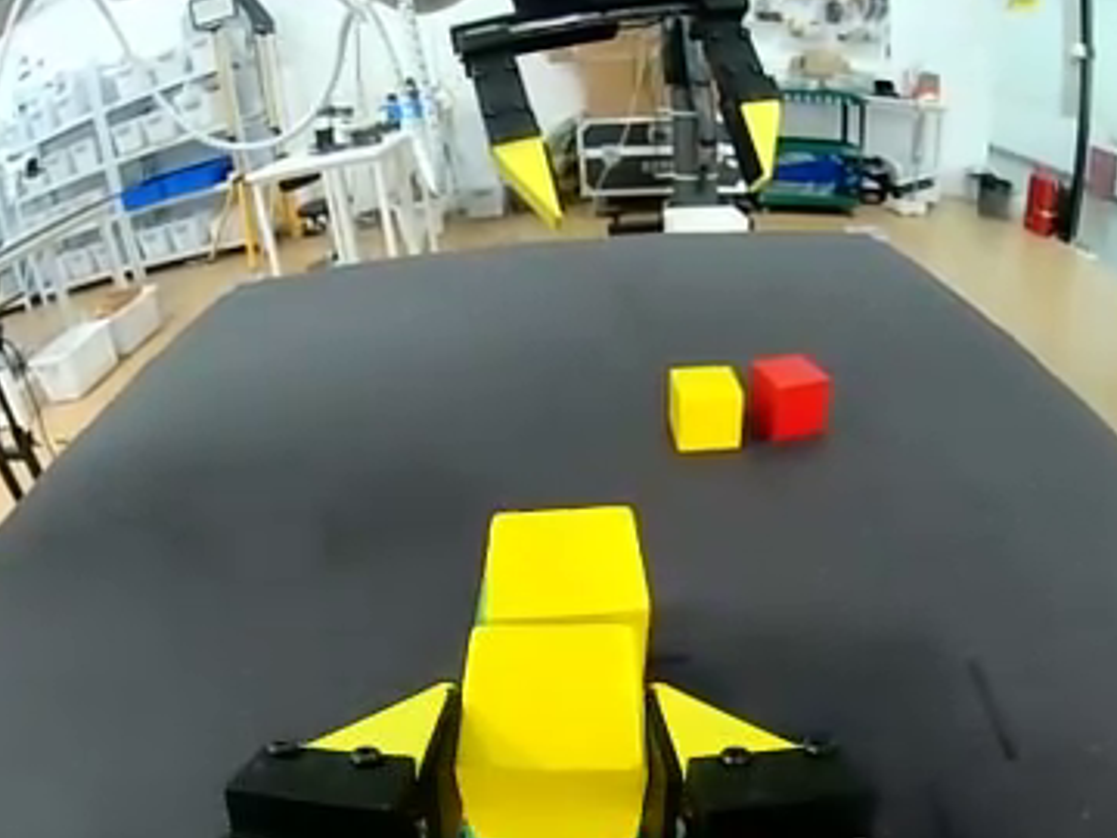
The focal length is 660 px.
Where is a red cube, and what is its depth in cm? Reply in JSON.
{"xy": [786, 386], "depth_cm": 30.1}
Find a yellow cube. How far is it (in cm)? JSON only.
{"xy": [550, 696], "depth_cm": 9.5}
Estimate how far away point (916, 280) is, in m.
0.490
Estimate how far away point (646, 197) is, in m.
3.499
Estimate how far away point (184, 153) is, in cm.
361.8
